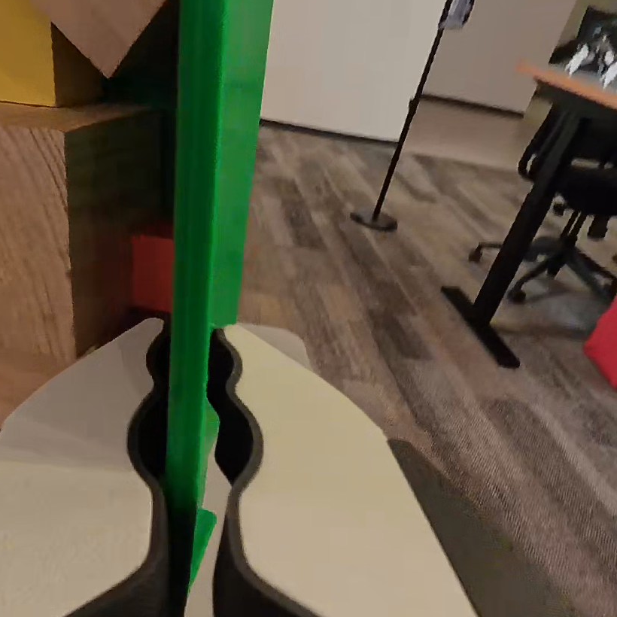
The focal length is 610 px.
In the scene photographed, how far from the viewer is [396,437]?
67.18 inches

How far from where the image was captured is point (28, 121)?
119 mm

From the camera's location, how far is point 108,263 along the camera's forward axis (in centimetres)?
13.8

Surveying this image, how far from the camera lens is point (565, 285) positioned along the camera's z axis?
125.37 inches

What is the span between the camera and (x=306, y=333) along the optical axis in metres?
2.087

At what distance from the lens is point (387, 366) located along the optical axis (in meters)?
2.033

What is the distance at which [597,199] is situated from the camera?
2694 millimetres

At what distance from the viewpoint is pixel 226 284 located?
11.7 centimetres
